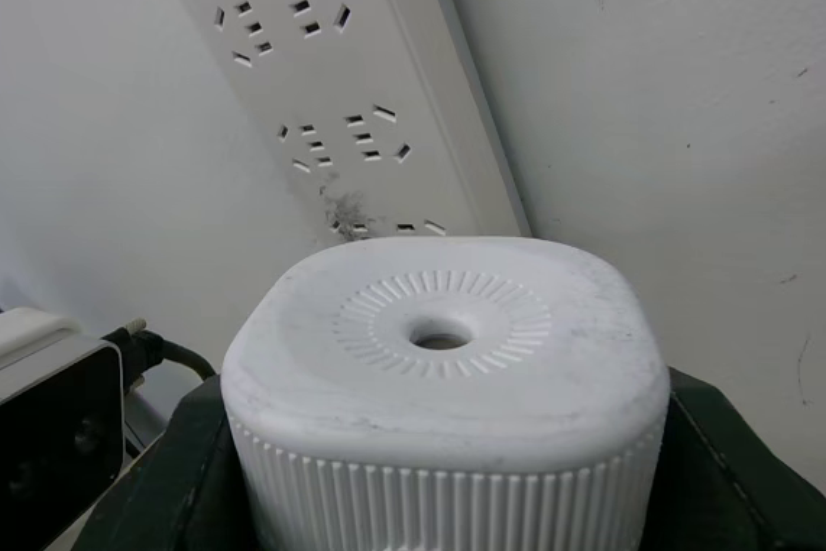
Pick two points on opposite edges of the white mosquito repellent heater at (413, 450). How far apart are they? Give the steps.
True span ≈ 4.9 cm
Edges: (237, 450), (657, 450)
Apparent span = 657 - 237 = 420 px
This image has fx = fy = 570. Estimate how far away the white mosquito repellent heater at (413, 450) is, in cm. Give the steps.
Distance = focal length * true span / apparent span = 570 * 4.9 / 420 = 6.7 cm
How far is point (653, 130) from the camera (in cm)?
17.5
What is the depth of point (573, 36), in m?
0.17
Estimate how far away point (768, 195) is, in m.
0.17
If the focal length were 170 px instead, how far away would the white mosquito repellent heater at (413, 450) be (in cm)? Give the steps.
Distance = focal length * true span / apparent span = 170 * 4.9 / 420 = 2.0 cm
